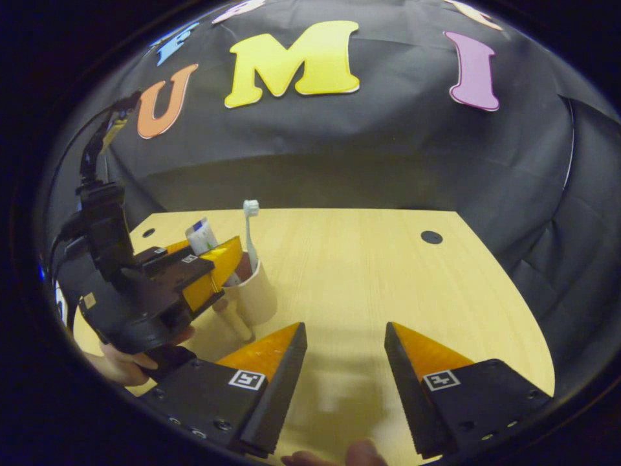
1. How far apart, point to point, are the wooden desktop seen at (356, 278) and the spot at (294, 104)?
0.462 metres.
2. How far apart, point to point, are the spot at (296, 188) and the spot at (510, 238)?
0.722 metres.
3. How far apart, point to point, are the spot at (288, 89) and the spot at (317, 235)?
0.418 metres.
4. How far apart, point to point, are the spot at (504, 343) and the spot at (298, 286)?
0.377 metres.
